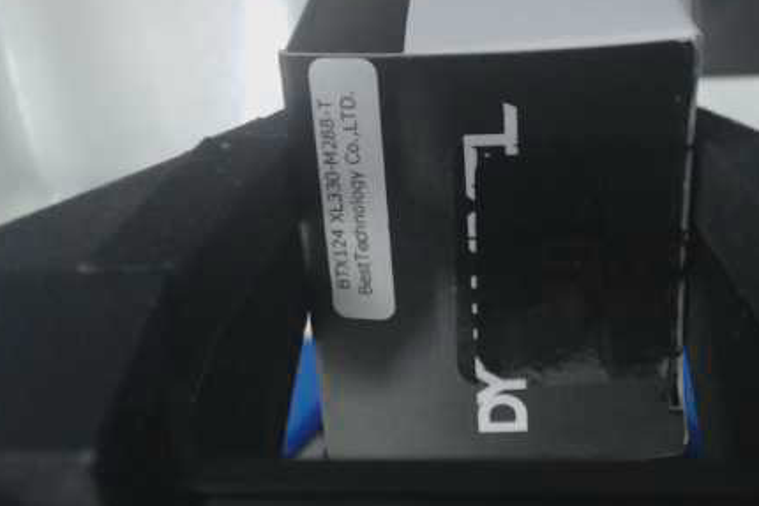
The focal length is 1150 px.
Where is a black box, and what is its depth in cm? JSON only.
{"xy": [489, 83], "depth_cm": 12.7}
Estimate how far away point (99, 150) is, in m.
0.32
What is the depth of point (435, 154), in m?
0.13
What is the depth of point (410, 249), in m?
0.14
